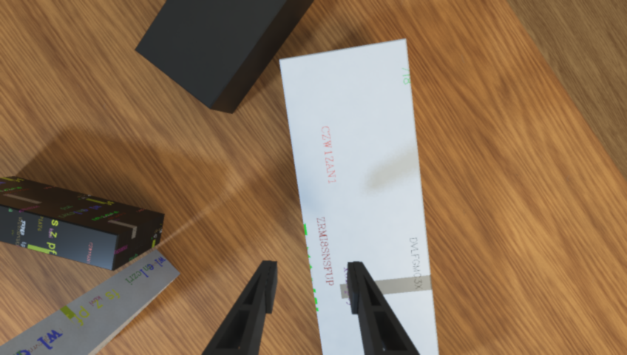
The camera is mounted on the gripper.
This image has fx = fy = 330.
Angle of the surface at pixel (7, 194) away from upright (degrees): 0
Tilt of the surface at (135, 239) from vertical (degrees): 0
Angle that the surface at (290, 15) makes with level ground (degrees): 90
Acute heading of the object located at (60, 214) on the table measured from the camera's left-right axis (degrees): 13
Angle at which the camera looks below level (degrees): 82
